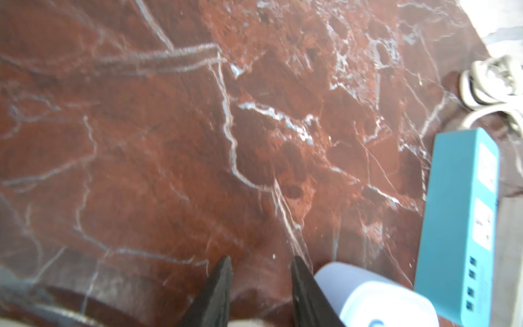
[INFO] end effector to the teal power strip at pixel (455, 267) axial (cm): 3
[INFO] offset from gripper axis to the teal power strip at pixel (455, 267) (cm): 16 right and 5 down
